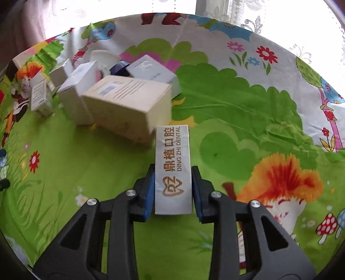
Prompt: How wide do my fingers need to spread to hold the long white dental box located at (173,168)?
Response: About 3.0 centimetres, judging by the image.

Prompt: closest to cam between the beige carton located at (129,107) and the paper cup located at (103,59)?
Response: The nearer one is the beige carton.

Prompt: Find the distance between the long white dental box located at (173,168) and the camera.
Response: Approximately 11.0 centimetres.

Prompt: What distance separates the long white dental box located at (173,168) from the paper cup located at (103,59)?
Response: About 24.7 centimetres, straight-line.

